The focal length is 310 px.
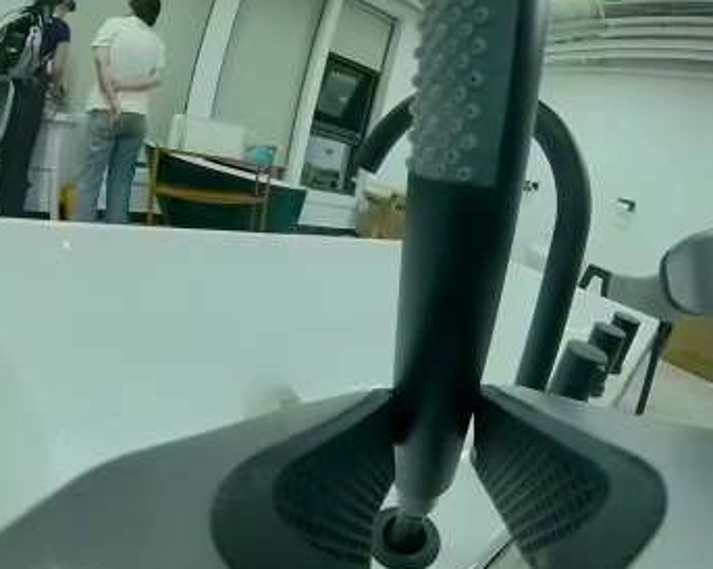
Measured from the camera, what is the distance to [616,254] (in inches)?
87.09

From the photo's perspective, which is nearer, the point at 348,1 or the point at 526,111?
the point at 526,111

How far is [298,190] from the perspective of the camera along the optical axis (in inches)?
87.84

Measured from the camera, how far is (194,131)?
4.923ft

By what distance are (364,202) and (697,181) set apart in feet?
9.981

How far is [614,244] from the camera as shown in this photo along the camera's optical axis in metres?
2.219

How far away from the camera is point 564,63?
2.310 metres

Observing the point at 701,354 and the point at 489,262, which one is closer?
the point at 489,262

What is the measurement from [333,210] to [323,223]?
0.539 ft

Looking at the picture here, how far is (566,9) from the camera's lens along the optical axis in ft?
5.780

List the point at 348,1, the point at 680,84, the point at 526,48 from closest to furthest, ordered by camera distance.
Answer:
the point at 526,48, the point at 680,84, the point at 348,1

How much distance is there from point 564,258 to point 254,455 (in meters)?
0.195

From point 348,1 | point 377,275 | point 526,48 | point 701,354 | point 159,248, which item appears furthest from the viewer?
point 348,1

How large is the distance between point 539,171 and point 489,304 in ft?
11.413

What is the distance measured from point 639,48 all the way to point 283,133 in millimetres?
3246

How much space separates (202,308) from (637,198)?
3.142 m

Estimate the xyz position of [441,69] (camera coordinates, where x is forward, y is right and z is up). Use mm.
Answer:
(65, 19, 53)

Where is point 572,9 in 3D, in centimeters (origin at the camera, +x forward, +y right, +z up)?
(172.4, 182.5, 245.8)

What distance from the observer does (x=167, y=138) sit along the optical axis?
88.61 inches

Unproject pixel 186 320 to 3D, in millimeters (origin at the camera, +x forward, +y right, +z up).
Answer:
(589, -324, -73)

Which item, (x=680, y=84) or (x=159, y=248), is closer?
(x=159, y=248)

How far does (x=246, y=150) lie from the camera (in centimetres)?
174.3

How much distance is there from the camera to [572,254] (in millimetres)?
170
